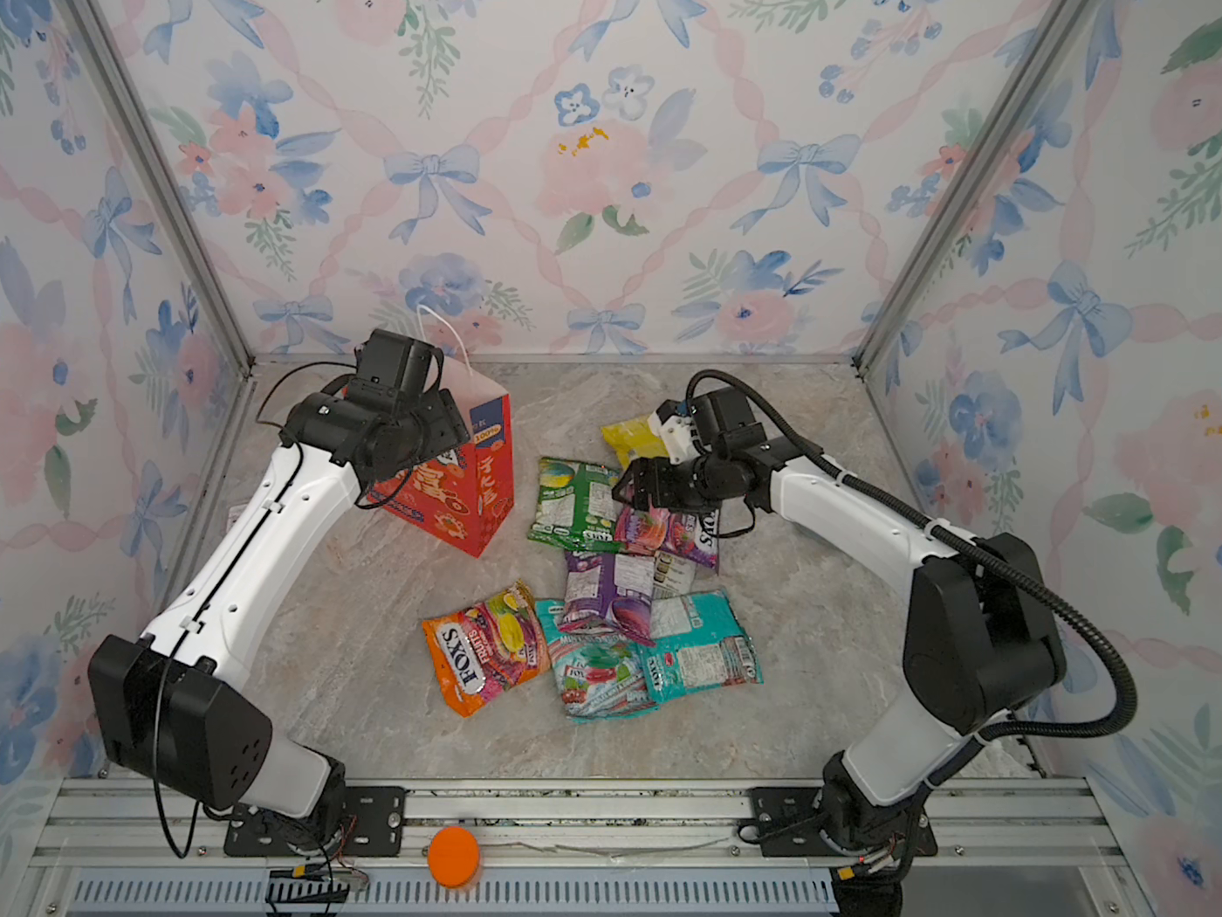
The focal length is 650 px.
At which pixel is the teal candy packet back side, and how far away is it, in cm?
(701, 641), 86.4 cm
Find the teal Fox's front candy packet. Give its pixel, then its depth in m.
(598, 673), 0.829 m
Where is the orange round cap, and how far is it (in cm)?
(453, 850), 65.0 cm
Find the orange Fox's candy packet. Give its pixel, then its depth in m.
(477, 652), 0.852 m
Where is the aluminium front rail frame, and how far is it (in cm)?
(550, 845), 74.4 cm
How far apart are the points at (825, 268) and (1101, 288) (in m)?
0.394
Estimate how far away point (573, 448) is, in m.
1.109
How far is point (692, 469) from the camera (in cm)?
79.3
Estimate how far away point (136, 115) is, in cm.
88.4
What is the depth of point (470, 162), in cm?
97.7
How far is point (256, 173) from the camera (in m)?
0.982
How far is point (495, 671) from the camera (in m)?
0.837
